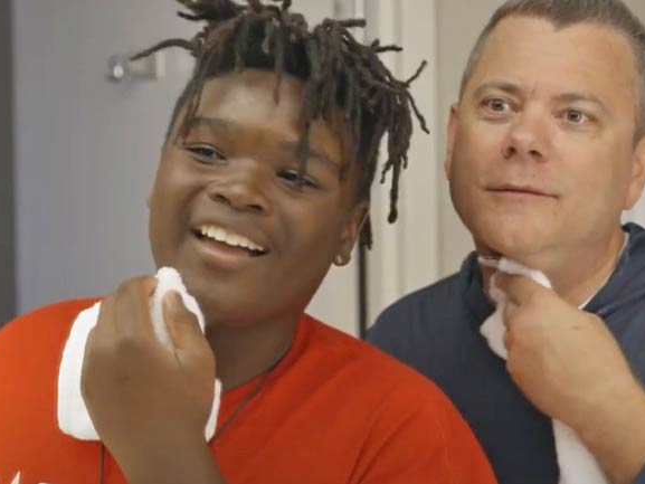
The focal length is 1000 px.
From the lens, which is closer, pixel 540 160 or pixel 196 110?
pixel 196 110

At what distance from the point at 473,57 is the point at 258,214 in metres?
0.44

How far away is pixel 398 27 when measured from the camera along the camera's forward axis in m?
1.50

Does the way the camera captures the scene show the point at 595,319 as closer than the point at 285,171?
No

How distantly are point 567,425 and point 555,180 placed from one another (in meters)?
0.24

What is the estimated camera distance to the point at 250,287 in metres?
0.76

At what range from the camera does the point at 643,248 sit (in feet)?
3.66

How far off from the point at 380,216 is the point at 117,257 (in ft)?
1.93

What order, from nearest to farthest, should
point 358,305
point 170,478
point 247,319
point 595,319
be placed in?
point 170,478
point 247,319
point 595,319
point 358,305

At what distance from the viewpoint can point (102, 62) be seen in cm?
185

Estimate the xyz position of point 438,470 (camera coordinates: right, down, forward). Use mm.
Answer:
(87, 171, 745)

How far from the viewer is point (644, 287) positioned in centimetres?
106

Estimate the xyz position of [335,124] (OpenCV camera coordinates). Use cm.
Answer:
(1, -9, 79)

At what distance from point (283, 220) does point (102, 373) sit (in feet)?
0.63

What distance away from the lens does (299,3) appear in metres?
1.52

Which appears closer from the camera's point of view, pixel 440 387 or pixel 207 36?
pixel 207 36

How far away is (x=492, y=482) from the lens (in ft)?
2.62

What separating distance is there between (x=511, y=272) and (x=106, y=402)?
0.49 metres

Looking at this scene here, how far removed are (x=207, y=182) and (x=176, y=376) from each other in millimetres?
176

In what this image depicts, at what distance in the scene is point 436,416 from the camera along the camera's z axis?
2.56ft

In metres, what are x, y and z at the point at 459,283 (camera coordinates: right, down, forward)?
(0.16, 0.05, 1.18)

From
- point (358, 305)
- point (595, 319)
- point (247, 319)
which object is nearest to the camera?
point (247, 319)

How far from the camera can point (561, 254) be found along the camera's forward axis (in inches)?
39.8
